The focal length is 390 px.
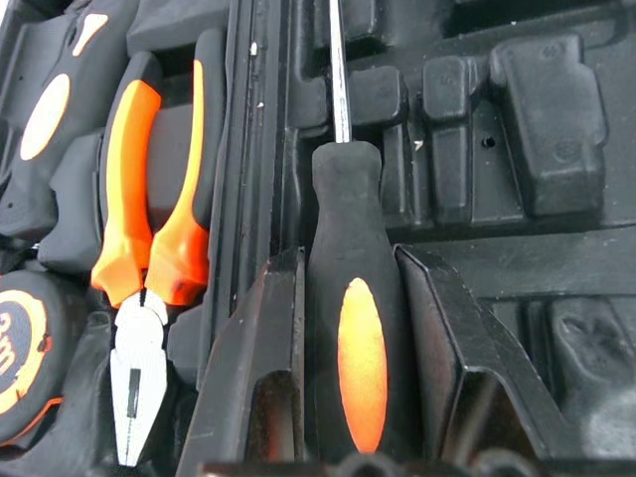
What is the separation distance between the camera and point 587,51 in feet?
0.357

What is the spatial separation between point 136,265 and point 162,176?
33 millimetres

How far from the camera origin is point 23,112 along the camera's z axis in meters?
0.166

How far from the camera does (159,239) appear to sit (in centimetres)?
12.0

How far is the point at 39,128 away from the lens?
0.503 ft

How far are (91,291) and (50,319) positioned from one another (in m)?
0.015

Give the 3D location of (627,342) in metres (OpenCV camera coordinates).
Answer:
(0.068, 0.022, 0.084)

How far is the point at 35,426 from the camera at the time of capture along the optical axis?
12.5 cm

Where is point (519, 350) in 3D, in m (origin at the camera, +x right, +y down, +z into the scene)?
(0.033, 0.018, 0.063)

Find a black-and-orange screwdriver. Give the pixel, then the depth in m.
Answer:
(360, 358), 0.072 m

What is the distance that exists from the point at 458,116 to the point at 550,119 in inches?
0.88

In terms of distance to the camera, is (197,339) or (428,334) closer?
(428,334)

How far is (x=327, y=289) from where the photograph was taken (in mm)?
80

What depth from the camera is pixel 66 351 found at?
4.92 inches

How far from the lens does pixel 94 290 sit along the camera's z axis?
0.452ft

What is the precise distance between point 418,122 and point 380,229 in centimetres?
4.4

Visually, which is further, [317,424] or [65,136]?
[65,136]

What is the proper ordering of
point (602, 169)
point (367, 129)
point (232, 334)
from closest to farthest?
1. point (232, 334)
2. point (602, 169)
3. point (367, 129)
